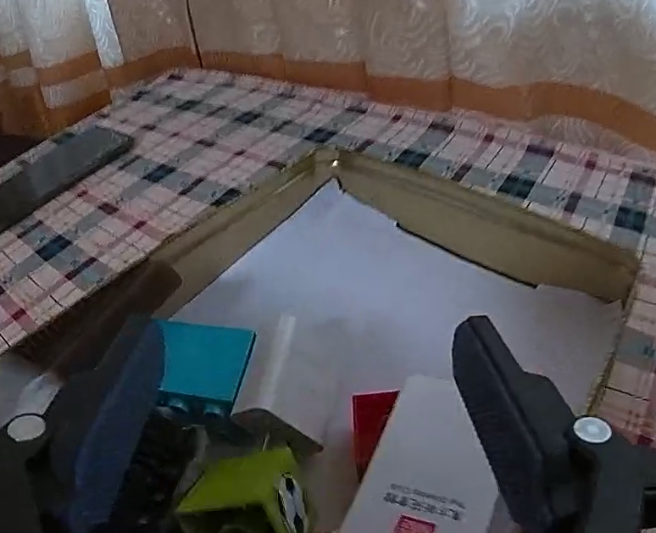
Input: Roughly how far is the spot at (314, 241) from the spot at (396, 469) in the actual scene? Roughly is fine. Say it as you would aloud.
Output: Seventeen centimetres
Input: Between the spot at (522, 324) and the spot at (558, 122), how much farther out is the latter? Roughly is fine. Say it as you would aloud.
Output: Fourteen centimetres
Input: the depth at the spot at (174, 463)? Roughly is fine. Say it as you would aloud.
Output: Seventeen centimetres
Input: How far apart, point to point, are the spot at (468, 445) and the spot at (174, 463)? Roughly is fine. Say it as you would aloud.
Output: Ten centimetres
